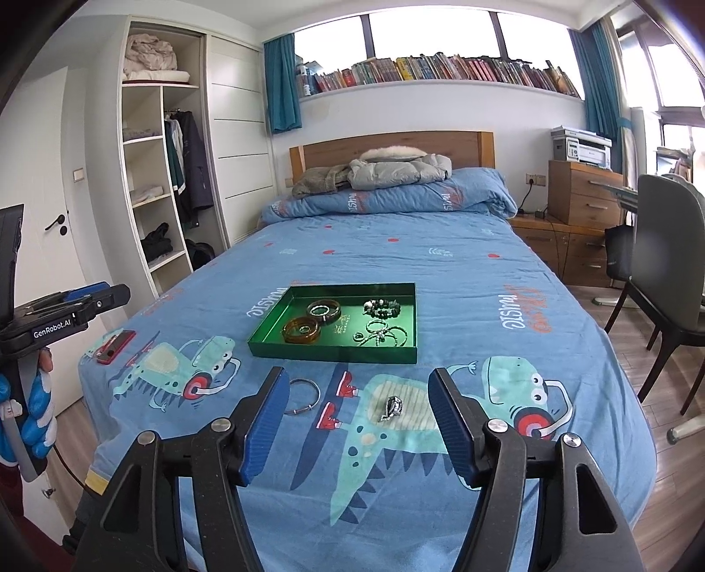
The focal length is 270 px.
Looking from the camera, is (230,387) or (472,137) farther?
(472,137)

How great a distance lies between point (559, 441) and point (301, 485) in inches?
11.90

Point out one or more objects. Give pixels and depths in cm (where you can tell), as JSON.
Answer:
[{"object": "red phone", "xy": [116, 346]}, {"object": "dark bead bracelet", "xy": [382, 308]}, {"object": "chair", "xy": [661, 264]}, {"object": "silver bangle", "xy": [309, 407]}, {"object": "amber bangle", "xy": [289, 337]}, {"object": "small silver-dark ornament", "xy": [392, 407], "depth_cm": 34.9}]

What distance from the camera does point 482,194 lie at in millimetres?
1340

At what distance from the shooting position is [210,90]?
1.228 m

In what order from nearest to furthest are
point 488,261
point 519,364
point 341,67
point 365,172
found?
1. point 519,364
2. point 488,261
3. point 365,172
4. point 341,67

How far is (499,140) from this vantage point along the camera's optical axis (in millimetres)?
1537

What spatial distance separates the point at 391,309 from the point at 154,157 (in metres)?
1.691

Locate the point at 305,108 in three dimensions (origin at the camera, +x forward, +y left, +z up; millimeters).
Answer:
(1794, 443, 1573)

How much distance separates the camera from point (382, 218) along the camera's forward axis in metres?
1.410

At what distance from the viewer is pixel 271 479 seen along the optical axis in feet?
0.900

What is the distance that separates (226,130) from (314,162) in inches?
29.98

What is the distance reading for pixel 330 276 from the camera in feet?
2.503

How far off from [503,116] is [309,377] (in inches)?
83.19

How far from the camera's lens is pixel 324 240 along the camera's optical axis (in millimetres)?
1127

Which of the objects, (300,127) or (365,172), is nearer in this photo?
(365,172)

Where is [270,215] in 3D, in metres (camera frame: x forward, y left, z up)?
(1.666, 0.585, 0.559)

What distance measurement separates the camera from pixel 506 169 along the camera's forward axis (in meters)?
1.629
